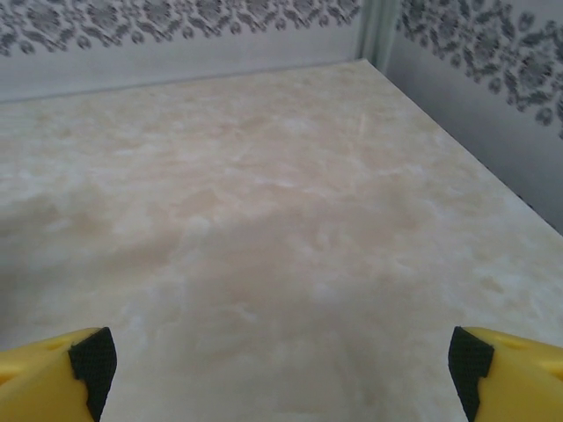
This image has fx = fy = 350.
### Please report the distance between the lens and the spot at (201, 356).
18.9 cm

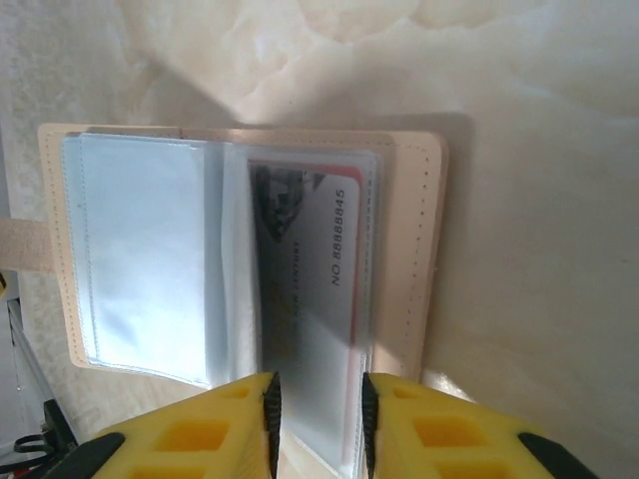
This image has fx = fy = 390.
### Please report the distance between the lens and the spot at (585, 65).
6.8 cm

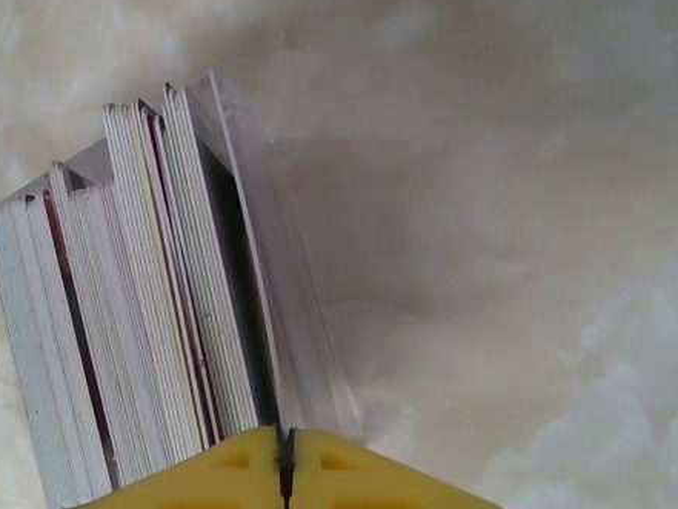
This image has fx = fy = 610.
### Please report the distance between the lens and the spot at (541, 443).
16.8 cm

